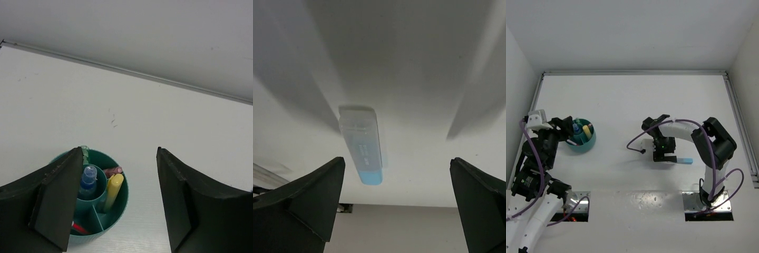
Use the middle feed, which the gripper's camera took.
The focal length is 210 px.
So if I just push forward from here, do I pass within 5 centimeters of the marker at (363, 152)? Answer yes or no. Yes
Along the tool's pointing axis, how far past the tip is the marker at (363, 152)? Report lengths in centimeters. 1.0 centimeters
